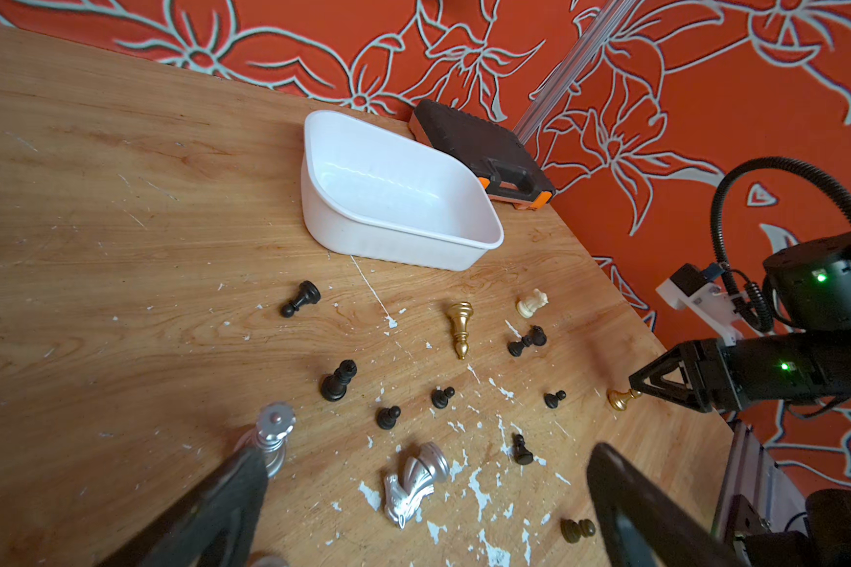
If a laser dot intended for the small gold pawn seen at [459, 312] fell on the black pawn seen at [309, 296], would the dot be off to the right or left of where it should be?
Left.
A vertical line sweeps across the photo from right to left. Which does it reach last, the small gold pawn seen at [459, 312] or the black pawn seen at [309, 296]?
The black pawn.
